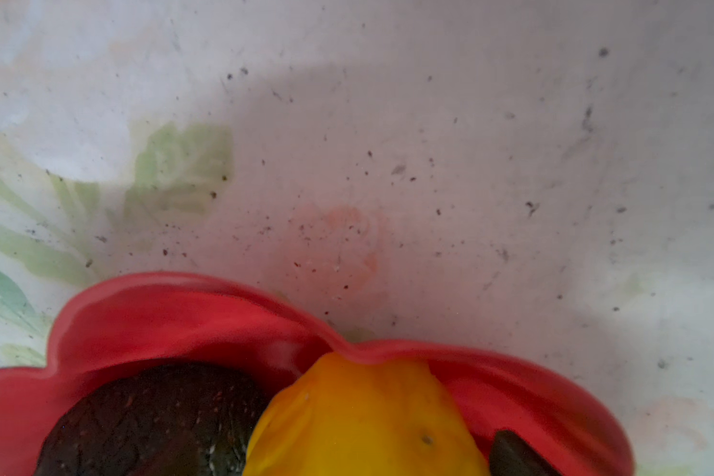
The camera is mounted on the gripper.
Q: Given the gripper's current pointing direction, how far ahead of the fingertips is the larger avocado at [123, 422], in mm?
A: 13 millimetres forward.
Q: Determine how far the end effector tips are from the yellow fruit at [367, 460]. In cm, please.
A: Looks like 1.4 centimetres.
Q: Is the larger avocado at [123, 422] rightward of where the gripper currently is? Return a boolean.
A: false
